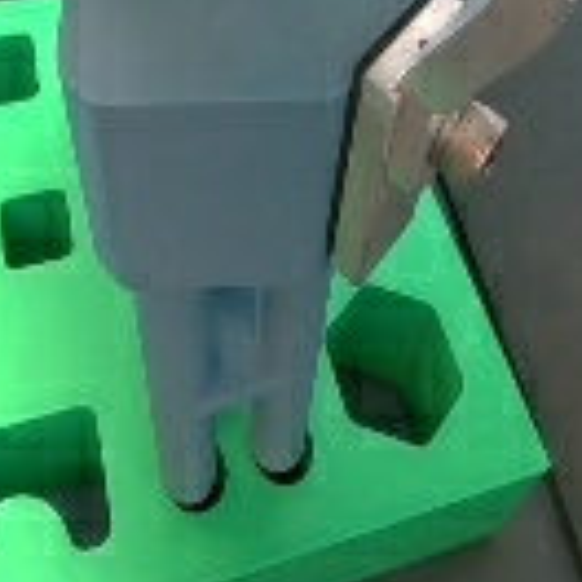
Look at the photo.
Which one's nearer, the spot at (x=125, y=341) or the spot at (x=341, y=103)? The spot at (x=341, y=103)
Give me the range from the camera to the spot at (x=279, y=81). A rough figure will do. About 109mm
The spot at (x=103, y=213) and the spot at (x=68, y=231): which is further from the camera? The spot at (x=68, y=231)
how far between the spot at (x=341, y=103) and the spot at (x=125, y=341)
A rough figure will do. About 163mm
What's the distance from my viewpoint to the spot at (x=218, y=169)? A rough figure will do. About 119mm
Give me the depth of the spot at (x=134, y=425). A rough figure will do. About 240mm
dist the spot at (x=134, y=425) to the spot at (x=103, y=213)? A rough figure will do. About 126mm
